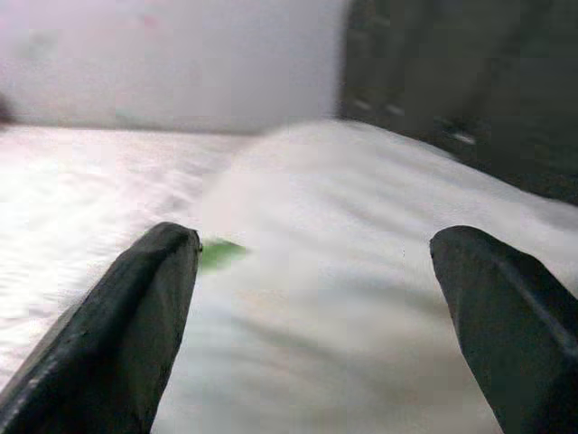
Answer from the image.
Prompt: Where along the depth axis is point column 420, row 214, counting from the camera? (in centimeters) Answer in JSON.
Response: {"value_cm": 20.2}

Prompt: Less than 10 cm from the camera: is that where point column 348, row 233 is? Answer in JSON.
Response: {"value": false}

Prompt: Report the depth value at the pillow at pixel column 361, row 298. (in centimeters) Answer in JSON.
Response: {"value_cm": 17.1}

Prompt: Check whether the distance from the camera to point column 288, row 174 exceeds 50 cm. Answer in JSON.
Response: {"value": false}

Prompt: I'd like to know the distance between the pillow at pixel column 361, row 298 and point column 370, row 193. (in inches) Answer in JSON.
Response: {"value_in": 3.1}

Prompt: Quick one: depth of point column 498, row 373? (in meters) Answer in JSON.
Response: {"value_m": 0.074}

